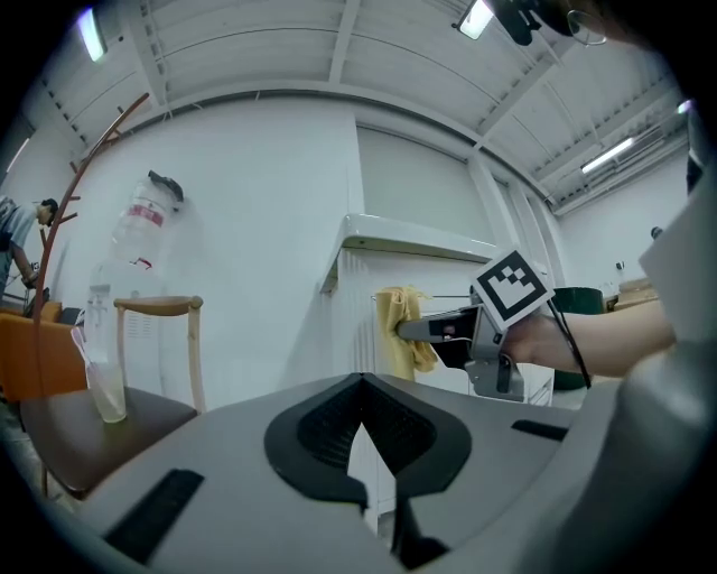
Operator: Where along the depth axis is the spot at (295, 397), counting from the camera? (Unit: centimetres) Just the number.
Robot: 7.5
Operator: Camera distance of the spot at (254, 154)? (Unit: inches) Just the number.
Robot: 33.1
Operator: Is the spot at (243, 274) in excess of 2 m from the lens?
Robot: no
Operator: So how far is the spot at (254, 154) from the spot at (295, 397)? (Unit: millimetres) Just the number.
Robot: 1379
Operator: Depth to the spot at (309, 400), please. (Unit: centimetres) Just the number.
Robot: 7.2
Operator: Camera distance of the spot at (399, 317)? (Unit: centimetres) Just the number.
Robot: 23.5
